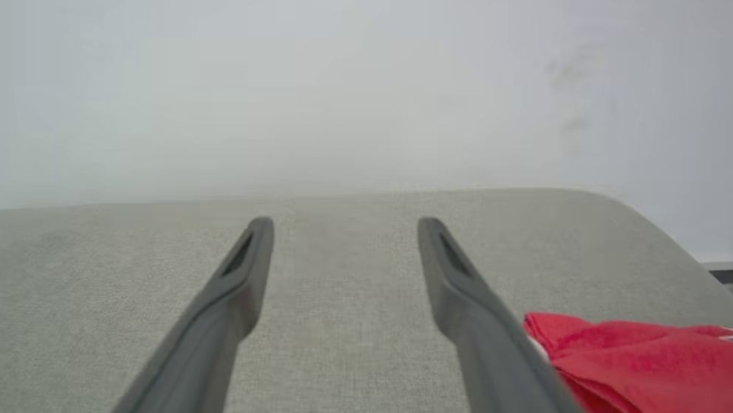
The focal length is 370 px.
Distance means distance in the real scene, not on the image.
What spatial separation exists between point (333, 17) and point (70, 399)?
53.6cm

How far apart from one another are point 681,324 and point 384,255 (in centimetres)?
23.8

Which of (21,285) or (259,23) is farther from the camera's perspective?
(259,23)

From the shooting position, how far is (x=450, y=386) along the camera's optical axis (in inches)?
9.41

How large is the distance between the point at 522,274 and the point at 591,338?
0.085 m

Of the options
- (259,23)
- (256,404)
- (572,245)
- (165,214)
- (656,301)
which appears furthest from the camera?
(259,23)

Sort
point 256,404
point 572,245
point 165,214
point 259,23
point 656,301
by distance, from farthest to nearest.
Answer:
point 259,23 → point 165,214 → point 572,245 → point 656,301 → point 256,404

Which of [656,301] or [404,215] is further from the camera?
[404,215]

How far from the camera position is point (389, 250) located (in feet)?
1.187

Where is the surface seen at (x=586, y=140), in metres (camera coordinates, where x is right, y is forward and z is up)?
(0.370, 0.631, 0.112)

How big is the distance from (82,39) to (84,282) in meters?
0.442

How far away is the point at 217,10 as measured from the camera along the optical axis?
20.66 inches

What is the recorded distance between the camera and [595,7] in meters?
0.531

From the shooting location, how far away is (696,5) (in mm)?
529

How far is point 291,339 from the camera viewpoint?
268mm

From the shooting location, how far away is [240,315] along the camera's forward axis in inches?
3.00

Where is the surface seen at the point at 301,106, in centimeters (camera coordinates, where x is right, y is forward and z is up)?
(-10.8, 59.6, 16.8)

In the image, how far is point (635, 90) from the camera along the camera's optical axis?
23.25 inches

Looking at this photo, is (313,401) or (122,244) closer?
(313,401)

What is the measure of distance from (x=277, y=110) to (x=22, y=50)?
439mm

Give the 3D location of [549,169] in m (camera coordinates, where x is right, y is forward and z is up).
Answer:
(0.320, 0.656, 0.066)

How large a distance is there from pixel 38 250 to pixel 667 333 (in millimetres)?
602

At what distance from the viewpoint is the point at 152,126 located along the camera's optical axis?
61.3cm
